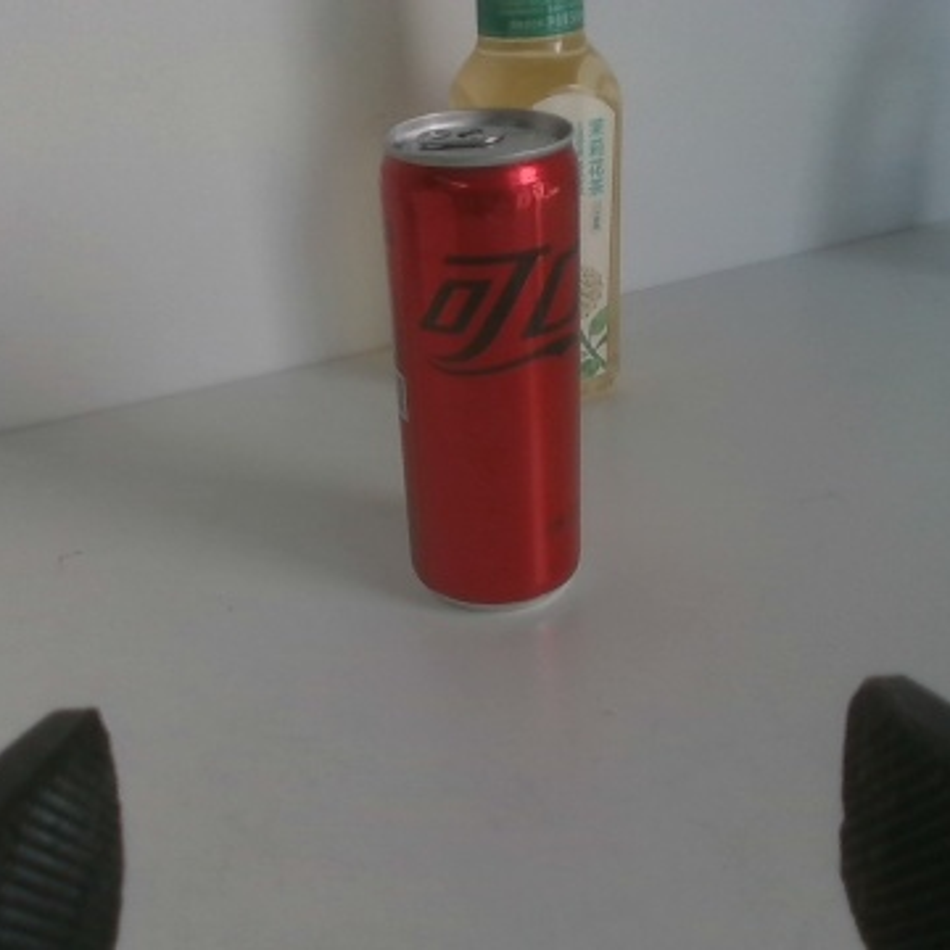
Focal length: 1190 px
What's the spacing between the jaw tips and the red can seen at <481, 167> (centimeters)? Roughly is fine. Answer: 22 centimeters.
